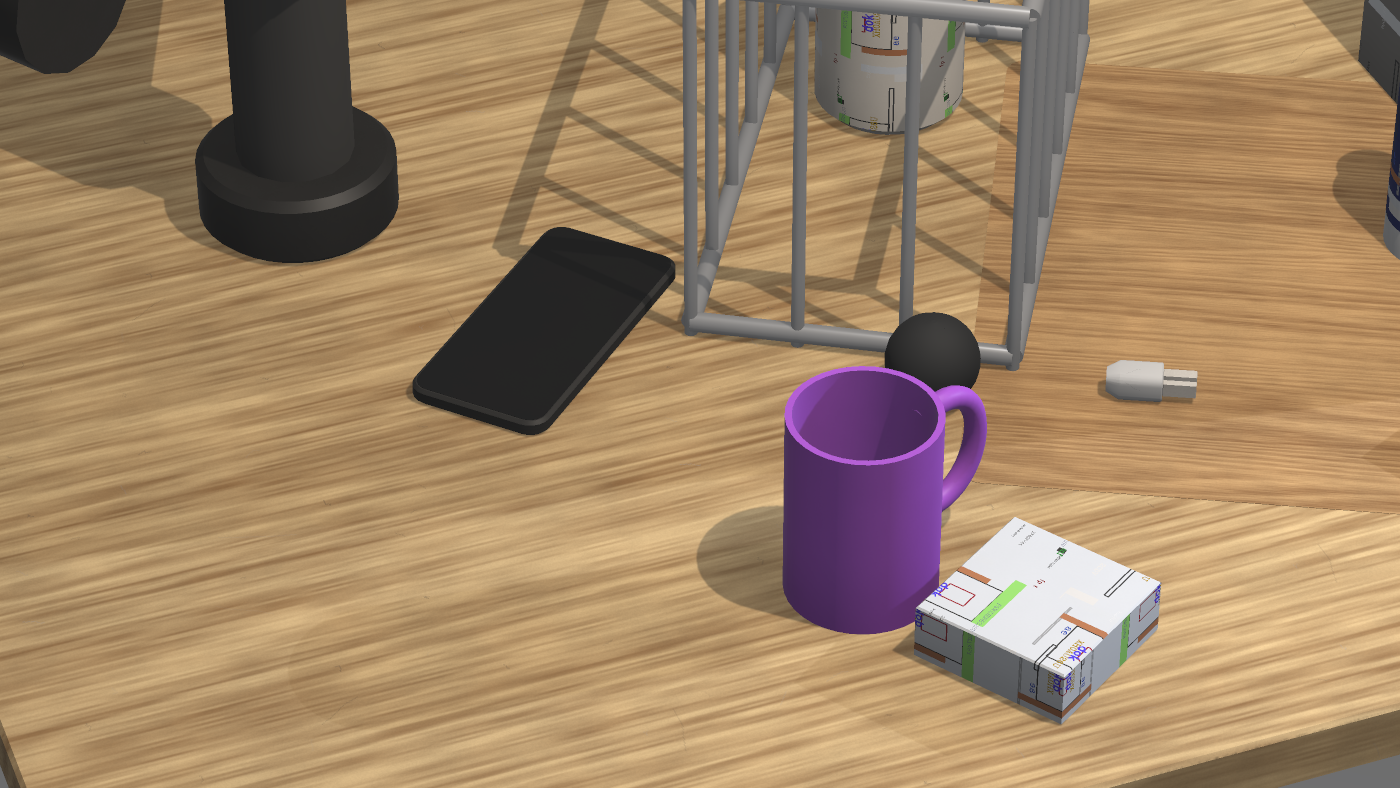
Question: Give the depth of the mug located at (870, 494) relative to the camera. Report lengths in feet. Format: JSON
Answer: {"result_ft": 6.0}

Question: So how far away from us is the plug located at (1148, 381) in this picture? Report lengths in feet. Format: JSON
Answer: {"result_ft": 6.6}

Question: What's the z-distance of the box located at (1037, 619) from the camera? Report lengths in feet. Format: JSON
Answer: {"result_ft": 6.1}

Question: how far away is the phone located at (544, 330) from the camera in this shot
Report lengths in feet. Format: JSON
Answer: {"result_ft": 6.7}

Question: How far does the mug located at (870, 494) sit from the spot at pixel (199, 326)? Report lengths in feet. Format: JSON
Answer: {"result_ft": 1.2}

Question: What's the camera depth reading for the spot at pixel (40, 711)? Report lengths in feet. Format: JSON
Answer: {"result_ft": 6.1}

